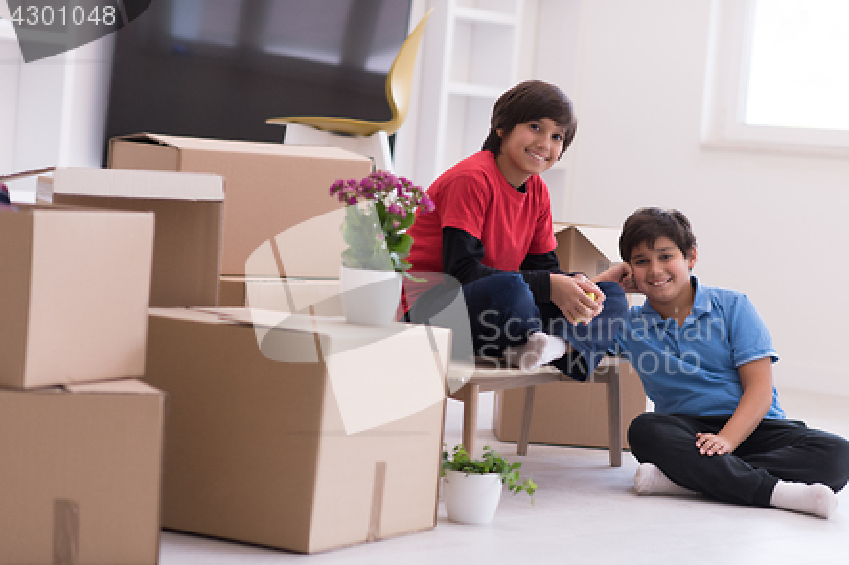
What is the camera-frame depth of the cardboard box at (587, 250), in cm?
576.2
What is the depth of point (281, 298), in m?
4.281
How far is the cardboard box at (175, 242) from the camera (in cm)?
389.8
